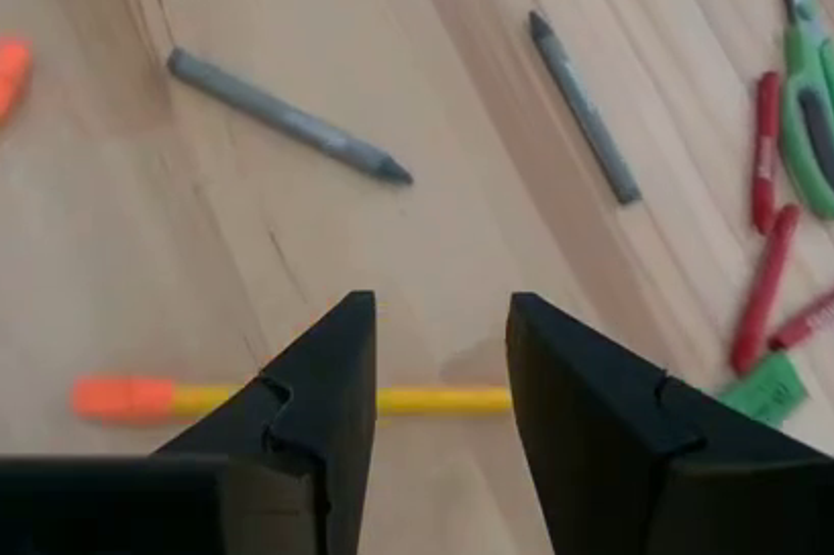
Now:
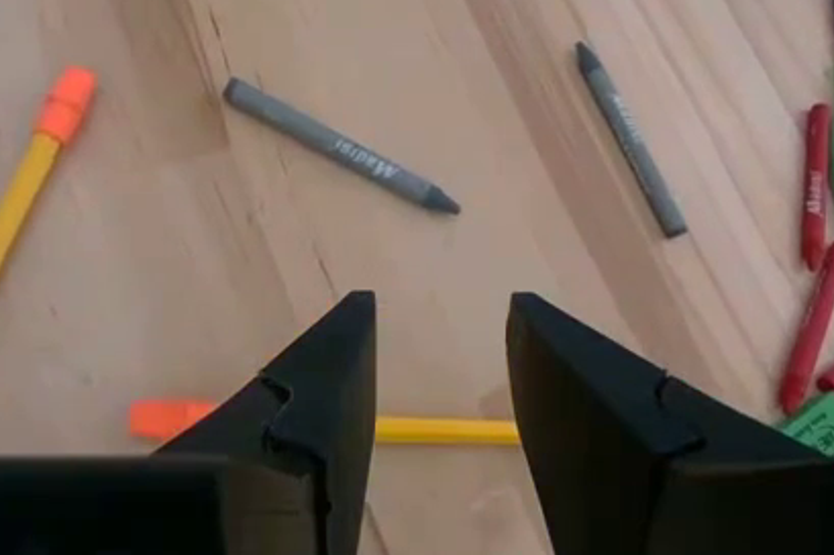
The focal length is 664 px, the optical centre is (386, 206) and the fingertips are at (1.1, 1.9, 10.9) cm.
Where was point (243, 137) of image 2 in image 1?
[189, 110]
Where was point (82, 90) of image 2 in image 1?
[16, 62]
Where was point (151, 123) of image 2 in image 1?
[92, 96]
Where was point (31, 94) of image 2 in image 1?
out of view
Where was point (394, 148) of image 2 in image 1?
[346, 120]
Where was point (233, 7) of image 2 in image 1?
out of view
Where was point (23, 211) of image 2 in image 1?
out of view
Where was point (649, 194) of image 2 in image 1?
[602, 160]
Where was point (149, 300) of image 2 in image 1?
[94, 277]
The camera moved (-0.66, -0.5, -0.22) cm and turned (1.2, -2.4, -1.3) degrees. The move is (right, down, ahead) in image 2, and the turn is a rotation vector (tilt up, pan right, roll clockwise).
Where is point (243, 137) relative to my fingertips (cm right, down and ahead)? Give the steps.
Same point in image 1: (189, 110)
Lens distortion: small
Corrected for the turn = (189, 110) rotated by (-1.2, 2.4, 1.3) degrees = (221, 121)
Parallax in x = 221 − 243 = -22 px
Pixels from centre = 221 − 386 = -165 px
Depth = (focal length × move right − pixels from centre × move ahead) ÷ parallax = (664 × (-0.66) − (-165) × (-0.22)) ÷ (-22) = (-438.24 − 36.3) ÷ (-22) = -474.54 ÷ (-22) = 21.6 cm
Right of the camera = (x − centre x) × depth ÷ focal length = (243 − 386) × 21.6 ÷ 664 = -4.7 cm
Down from the camera = (y − centre y) × depth ÷ focal length = (137 − 206) × 21.6 ÷ 664 = -2.2 cm
Offset = (right, down, depth) − fingertips = (-4.7, -2.2, 21.6) − (1.1, 1.9, 10.9) = (-5.8, -4.1, 10.7) cm
Between the fingers? no
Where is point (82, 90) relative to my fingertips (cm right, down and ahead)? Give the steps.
Same point in image 1: (16, 62)
Lens distortion: small
Corrected for the turn = (16, 62) rotated by (-1.2, 2.4, 1.3) degrees = (56, 72)
Parallax in x = 56 − 82 = -26 px
Pixels from centre = 56 − 386 = -330 px
Depth = (focal length × move right − pixels from centre × move ahead) ÷ parallax = (664 × (-0.66) − (-330) × (-0.22)) ÷ (-26) = (-438.24 − 72.6) ÷ (-26) = -510.84 ÷ (-26) = 19.6 cm
Right of the camera = (x − centre x) × depth ÷ focal length = (82 − 386) × 19.6 ÷ 664 = -9.0 cm
Down from the camera = (y − centre y) × depth ÷ focal length = (90 − 206) × 19.6 ÷ 664 = -3.4 cm
Offset = (right, down, depth) − fingertips = (-9.0, -3.4, 19.6) − (1.1, 1.9, 10.9) = (-10.1, -5.3, 8.7) cm
Between the fingers? no
